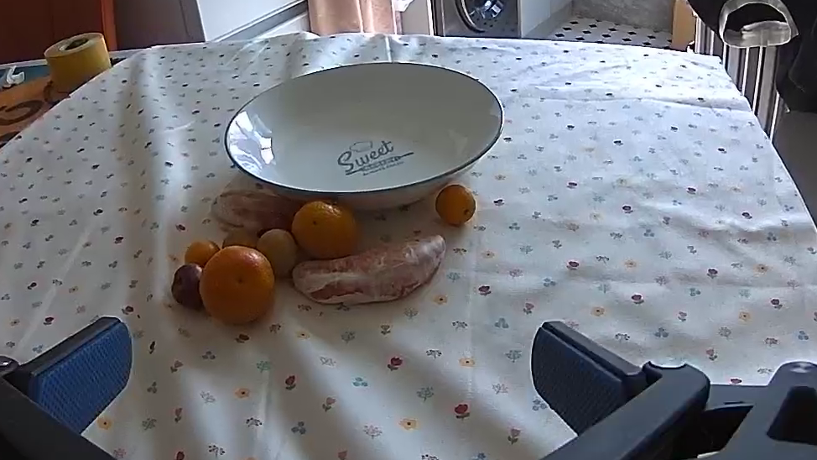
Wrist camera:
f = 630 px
A rangefinder aimed at the small orange at (237, 276) accidentally measured the yellow tape roll instead. Is the resulting reading for the small orange at (237, 276) too high or too low? Too high.
Which side of the small orange at (237, 276), left or right in the image, would need padding to protect it from a sideways knock against the yellow tape roll? Left.
If a waterline drawn on the image rose steadily from its bottom edge, which of the small orange at (237, 276) or the yellow tape roll would it reach last? The yellow tape roll.
To bring the camera into contact with one of the small orange at (237, 276) or the yellow tape roll, which needs more travel? The yellow tape roll.
If you cut the picture in two and binned the half without the yellow tape roll, which half, left or right, did you bin? Right.
